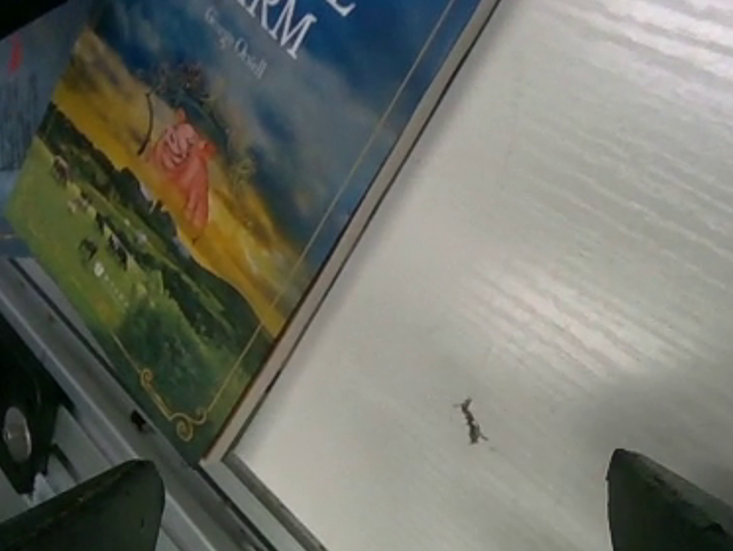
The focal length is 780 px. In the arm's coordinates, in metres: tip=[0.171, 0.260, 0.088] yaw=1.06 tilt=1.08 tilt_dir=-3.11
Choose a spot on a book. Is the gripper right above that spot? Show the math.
Book: pixel (272, 46)
Where the gripper would land: (554, 448)
Gap right in the picture ≈ -0.084 m
Gap up in the picture ≈ 0.117 m
Picture right, in the arm's axes = (cos(yaw), sin(yaw)) = (cos(1.06), sin(1.06)) = (0.489, 0.872)
Picture up, in the arm's axes = (-sin(yaw), cos(yaw)) = (-0.872, 0.489)
Move = gap right * picture right + gap up * picture up = -0.084 * (0.489, 0.872) + 0.117 * (-0.872, 0.489) = (-0.143, -0.016) m
Target = tip + move = (0.171, 0.260) + (-0.143, -0.016) = (0.028, 0.244) m
Length of the move = sqrt((-0.143)^2 + (-0.016)^2) = 0.144 m
Lined up (within 0.02 m)? 0.144 >= 0.02, so no
